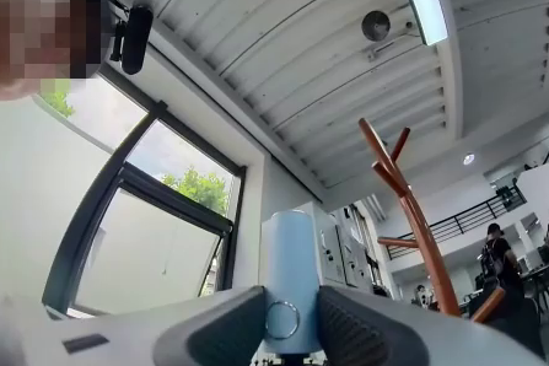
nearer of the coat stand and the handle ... the handle
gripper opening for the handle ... 3.3cm
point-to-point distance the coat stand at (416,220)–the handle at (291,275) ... 32.3cm
